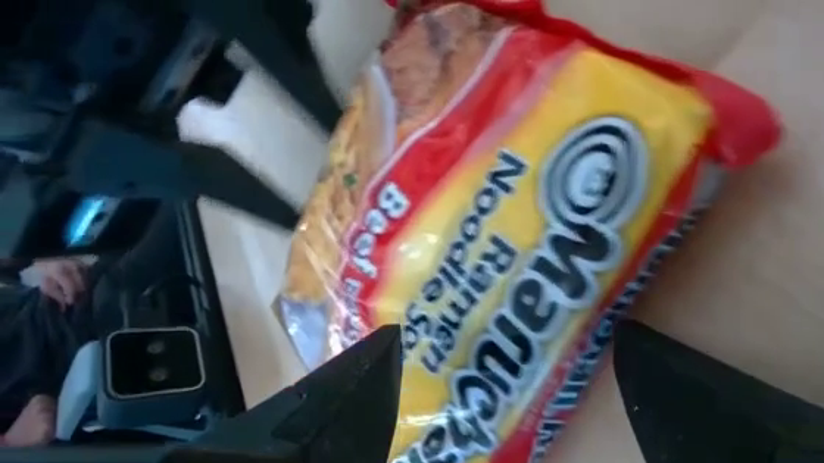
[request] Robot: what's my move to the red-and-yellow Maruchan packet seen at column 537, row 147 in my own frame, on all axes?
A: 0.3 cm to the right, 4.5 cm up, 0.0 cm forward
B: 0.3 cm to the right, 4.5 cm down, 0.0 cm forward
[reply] A
